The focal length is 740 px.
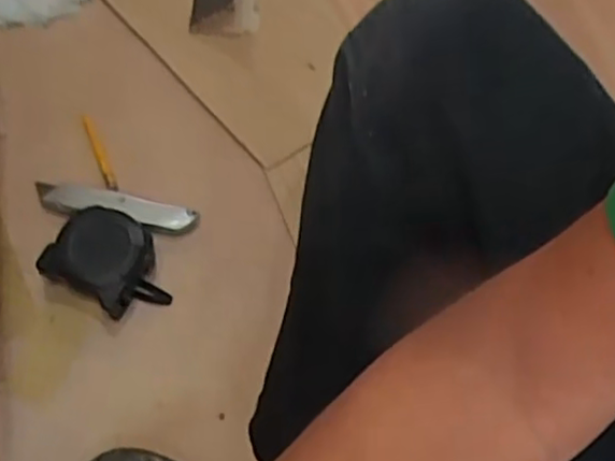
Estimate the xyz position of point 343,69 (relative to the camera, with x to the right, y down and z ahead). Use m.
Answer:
(0.022, -0.097, 0.443)

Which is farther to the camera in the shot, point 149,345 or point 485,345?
point 149,345

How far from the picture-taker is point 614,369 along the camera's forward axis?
266 mm

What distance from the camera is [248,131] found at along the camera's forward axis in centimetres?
79.5

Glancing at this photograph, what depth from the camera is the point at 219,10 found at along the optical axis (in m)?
0.862

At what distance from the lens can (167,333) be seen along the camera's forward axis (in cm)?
65.6

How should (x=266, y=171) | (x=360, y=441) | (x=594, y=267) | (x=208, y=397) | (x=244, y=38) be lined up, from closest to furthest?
(x=594, y=267) → (x=360, y=441) → (x=208, y=397) → (x=266, y=171) → (x=244, y=38)

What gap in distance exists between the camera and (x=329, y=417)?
0.302m

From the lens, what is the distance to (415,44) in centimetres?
43.8

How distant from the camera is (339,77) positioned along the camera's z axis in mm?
448

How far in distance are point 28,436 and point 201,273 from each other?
200 millimetres

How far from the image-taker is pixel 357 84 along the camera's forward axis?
0.439 m

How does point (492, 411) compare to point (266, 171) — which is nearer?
point (492, 411)

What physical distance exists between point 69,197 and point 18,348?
0.486 feet

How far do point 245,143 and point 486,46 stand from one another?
39.4 centimetres

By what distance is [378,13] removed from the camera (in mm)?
439

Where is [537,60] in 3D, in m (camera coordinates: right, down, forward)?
(0.141, -0.105, 0.447)

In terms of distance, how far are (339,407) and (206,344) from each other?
35.8 cm

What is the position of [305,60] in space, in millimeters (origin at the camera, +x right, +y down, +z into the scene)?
(-2, -187, 812)

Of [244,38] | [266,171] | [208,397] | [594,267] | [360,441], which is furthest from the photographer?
[244,38]

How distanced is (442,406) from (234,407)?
35.4 centimetres

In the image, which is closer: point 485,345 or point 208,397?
point 485,345

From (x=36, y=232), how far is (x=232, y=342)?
0.729ft
